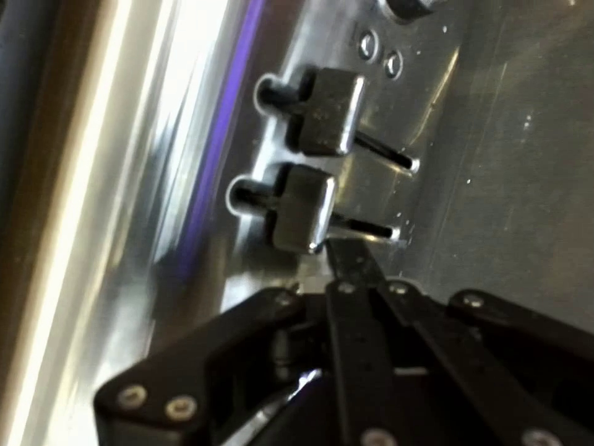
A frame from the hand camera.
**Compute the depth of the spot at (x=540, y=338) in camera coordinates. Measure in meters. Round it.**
About 0.11m.

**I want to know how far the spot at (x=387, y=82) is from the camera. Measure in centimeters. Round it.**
About 18cm.

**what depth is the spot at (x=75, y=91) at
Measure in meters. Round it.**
About 0.12m.

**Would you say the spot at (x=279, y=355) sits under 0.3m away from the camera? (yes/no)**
Yes.

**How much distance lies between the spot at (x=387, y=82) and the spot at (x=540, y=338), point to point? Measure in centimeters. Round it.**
About 11cm.

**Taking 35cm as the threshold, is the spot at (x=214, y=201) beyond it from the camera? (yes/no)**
No.

